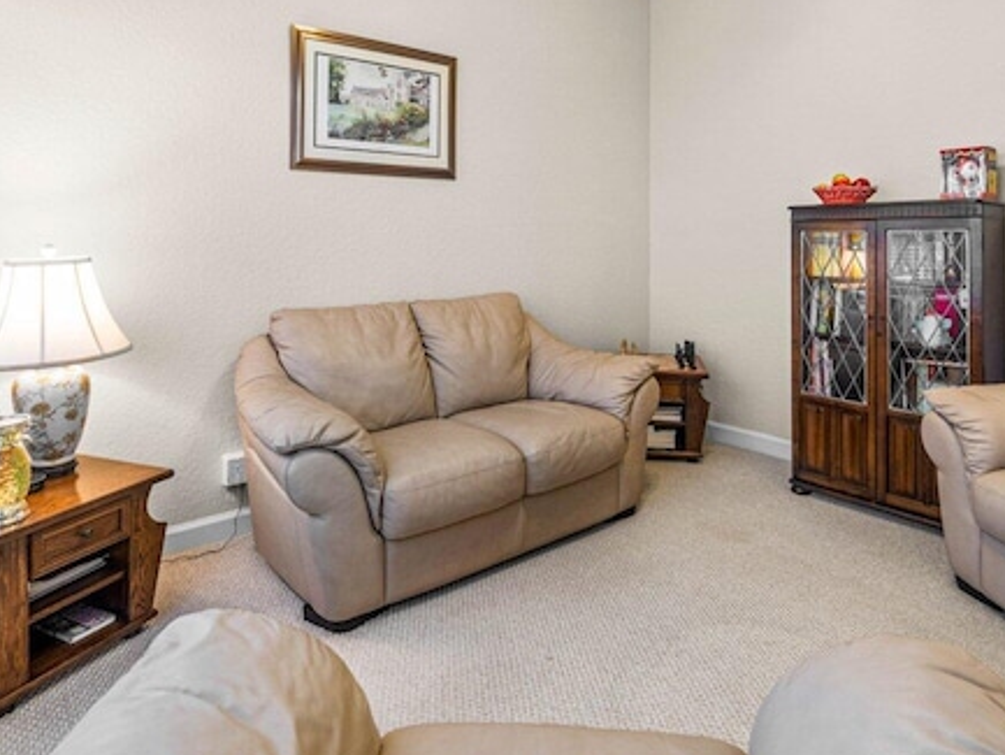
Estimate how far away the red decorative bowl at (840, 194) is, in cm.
323.4
